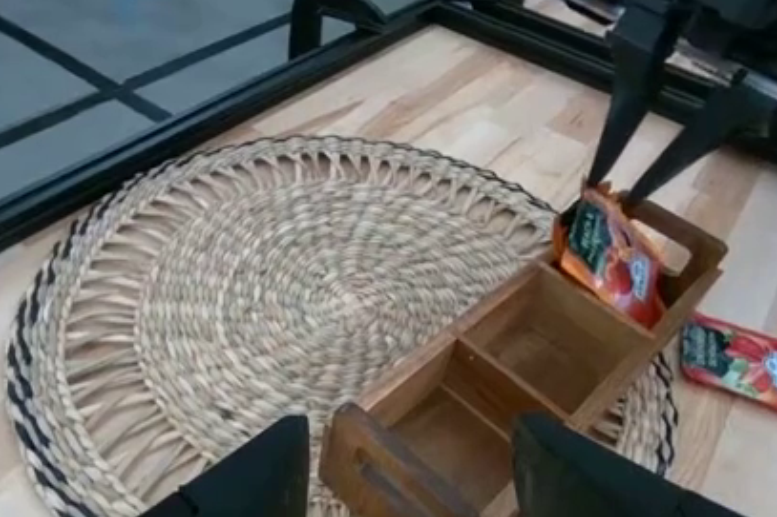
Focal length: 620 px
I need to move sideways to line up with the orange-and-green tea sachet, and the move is 5 inches right.
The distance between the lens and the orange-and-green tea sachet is 13 inches.
